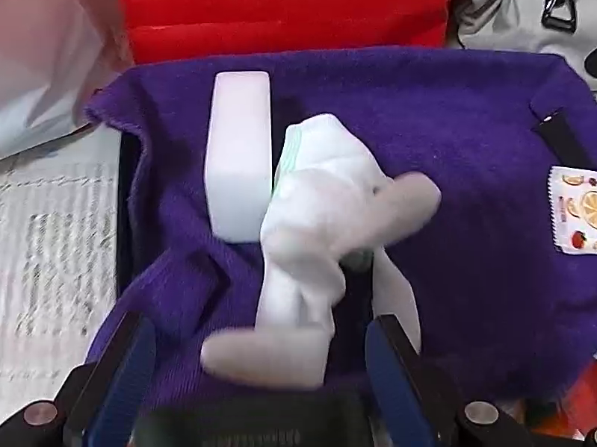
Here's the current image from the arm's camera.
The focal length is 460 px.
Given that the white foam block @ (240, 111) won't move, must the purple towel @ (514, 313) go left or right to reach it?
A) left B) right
A)
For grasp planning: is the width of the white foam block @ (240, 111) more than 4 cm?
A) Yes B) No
B)
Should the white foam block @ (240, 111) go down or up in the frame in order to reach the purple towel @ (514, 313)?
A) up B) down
B)
